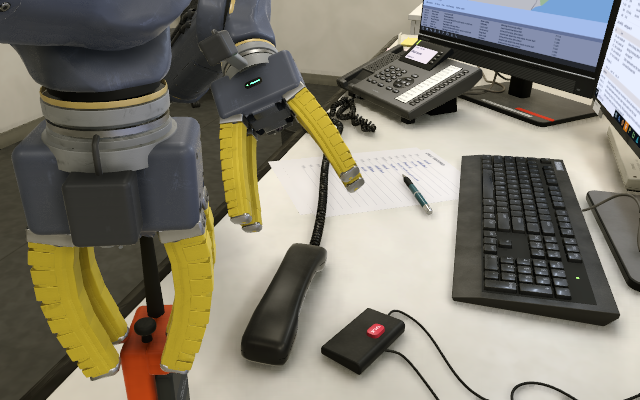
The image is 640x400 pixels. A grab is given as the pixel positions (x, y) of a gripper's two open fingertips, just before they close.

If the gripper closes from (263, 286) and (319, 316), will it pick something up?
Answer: Yes

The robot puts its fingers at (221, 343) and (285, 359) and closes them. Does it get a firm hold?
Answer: No

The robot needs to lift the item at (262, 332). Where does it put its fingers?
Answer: [[257, 291], [321, 322]]

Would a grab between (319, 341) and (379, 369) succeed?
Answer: Yes

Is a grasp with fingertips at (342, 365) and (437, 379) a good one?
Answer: No

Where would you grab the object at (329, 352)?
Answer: [[317, 340], [407, 352]]

